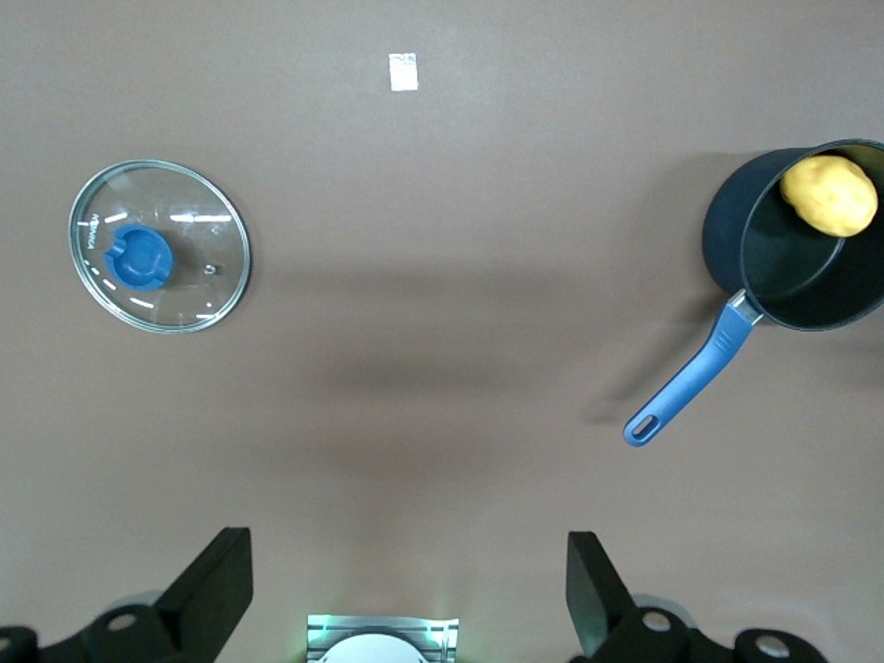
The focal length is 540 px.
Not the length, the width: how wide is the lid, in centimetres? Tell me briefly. About 17.2 centimetres.
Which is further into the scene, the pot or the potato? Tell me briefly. That would be the pot.
